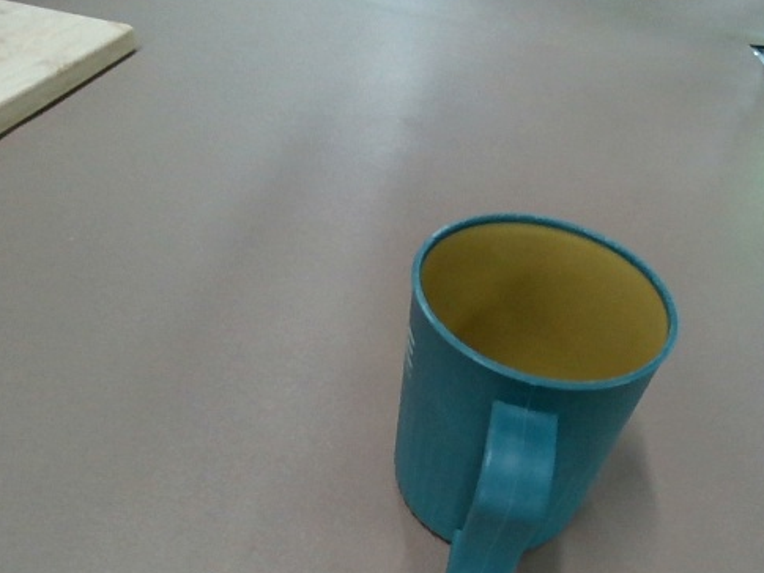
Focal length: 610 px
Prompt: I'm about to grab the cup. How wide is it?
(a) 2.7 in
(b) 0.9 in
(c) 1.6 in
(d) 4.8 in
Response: a

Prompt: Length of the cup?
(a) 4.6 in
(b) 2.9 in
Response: a

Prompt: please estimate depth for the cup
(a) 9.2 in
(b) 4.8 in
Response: a

